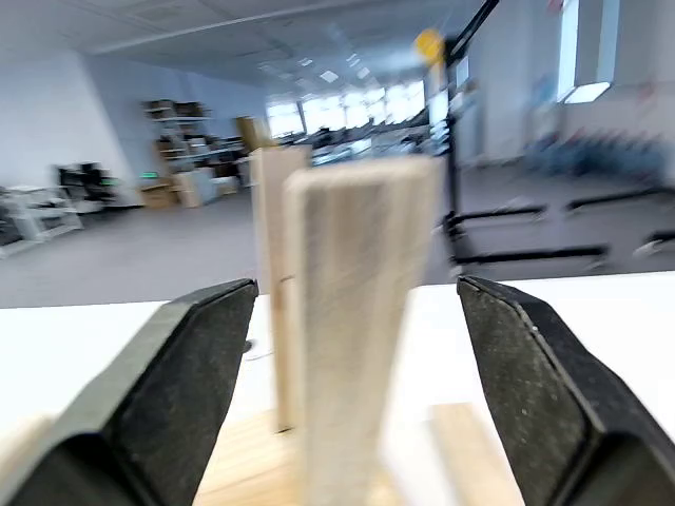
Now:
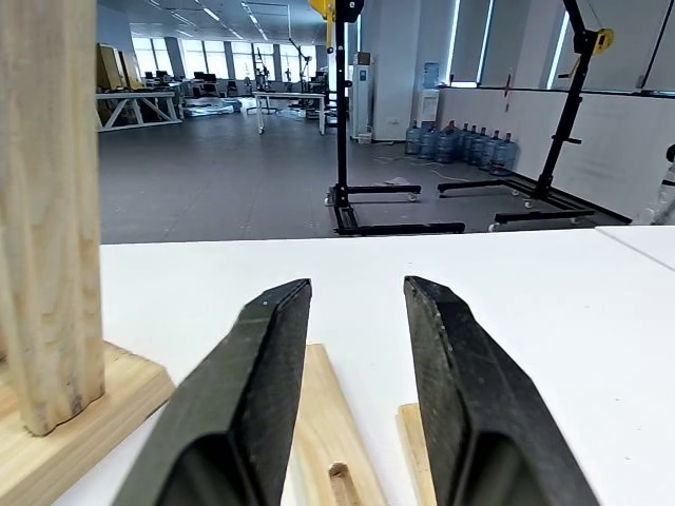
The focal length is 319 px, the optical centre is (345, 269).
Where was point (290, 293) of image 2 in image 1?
on the gripper
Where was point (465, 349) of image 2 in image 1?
on the gripper
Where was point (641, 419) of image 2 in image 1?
out of view
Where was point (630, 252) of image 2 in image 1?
out of view
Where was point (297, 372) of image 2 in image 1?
on the gripper
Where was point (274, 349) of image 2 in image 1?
on the gripper
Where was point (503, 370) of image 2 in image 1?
on the gripper
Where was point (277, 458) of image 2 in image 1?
on the gripper
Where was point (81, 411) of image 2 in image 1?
hidden
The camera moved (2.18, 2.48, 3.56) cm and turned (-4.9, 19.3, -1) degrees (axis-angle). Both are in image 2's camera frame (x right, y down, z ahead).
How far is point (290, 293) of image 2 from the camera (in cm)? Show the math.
In image 1: it moves with the camera, so can't triangulate
Depth ≈ 8.2 cm
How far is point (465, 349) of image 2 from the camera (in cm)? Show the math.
In image 1: it moves with the camera, so can't triangulate
Depth ≈ 6.4 cm
